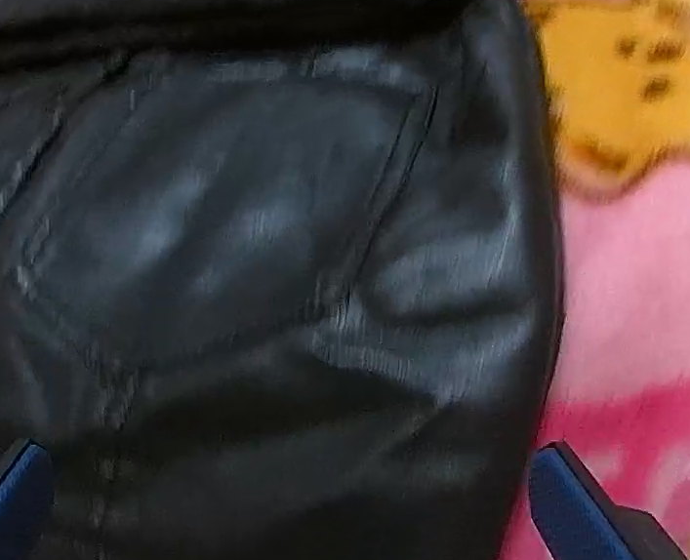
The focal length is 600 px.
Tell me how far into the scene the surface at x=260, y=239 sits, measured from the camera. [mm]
190 mm
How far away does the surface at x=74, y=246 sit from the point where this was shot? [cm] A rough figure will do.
21 cm
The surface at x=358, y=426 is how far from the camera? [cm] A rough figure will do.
15 cm
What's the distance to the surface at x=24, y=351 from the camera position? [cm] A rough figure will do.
18 cm
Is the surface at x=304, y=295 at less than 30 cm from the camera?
yes
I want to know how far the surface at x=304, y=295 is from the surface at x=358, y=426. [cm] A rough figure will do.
4 cm
